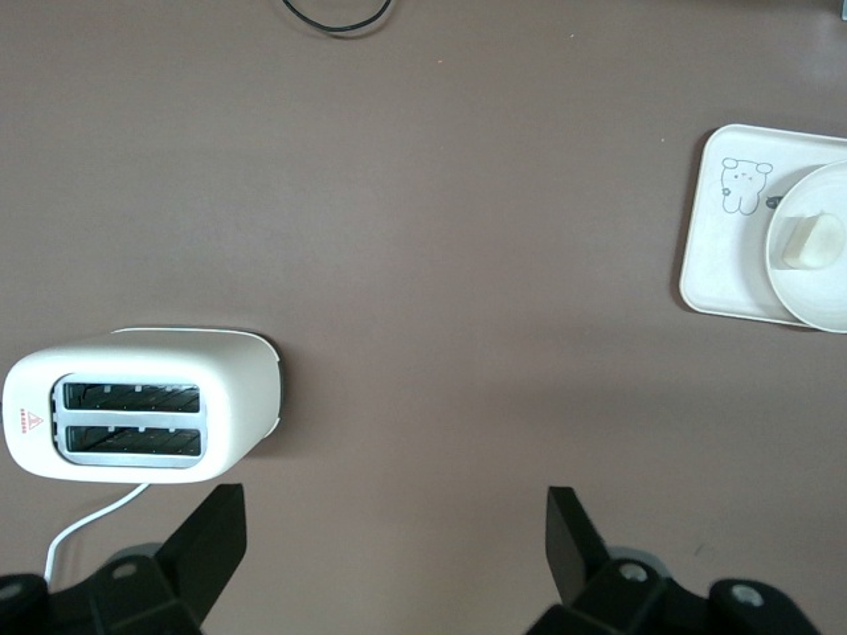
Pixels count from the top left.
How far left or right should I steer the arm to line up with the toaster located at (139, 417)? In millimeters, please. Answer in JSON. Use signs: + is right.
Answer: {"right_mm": -276}
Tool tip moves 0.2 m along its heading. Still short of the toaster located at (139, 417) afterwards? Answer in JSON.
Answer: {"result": true}
